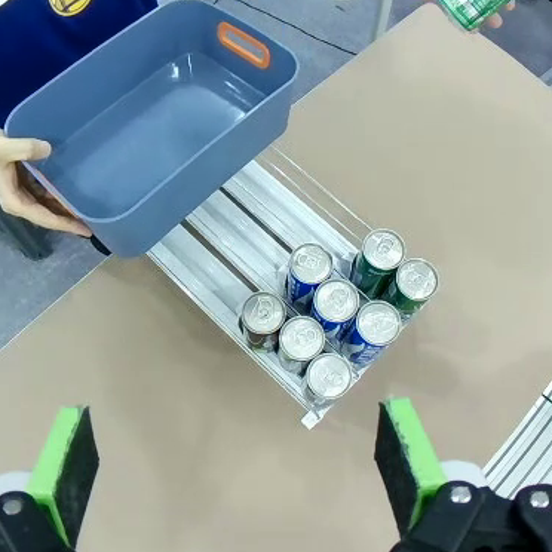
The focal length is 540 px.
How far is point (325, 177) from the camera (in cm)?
81.0
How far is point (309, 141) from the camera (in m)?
0.835
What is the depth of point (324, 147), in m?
0.829
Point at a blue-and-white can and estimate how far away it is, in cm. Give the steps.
Position in the image: (377, 327)
Edge pixels: (356, 318), (385, 347)
Size in the image = sqrt((385 - 356)^2 + (347 - 318)^2) = 41 px
True size ≈ 4.6 cm
Depth = focal length * true size / size in the image = 540 * 4.6 / 41 = 60.6 cm
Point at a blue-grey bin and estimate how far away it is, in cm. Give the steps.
Position in the image: (161, 115)
Edge pixels: (59, 198), (253, 29)
Size in the image = sqrt((253 - 59)^2 + (198 - 29)^2) = 257 px
True size ≈ 30.3 cm
Depth = focal length * true size / size in the image = 540 * 30.3 / 257 = 63.7 cm
